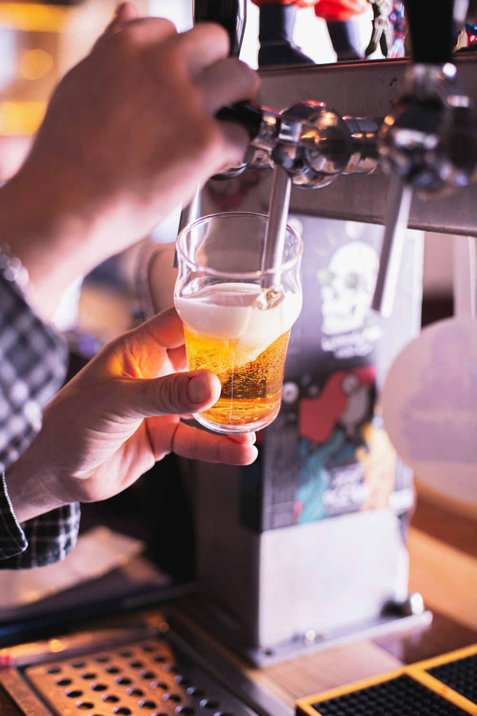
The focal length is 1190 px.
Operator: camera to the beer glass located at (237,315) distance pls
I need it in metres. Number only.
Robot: 0.649
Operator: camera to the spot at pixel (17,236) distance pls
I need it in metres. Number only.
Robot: 0.548
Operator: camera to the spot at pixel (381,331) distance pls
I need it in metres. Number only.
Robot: 0.963
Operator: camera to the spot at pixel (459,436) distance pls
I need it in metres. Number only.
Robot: 0.861
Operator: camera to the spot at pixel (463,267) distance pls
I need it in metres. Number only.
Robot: 0.859
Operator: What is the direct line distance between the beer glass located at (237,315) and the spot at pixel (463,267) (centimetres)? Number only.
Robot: 26.9
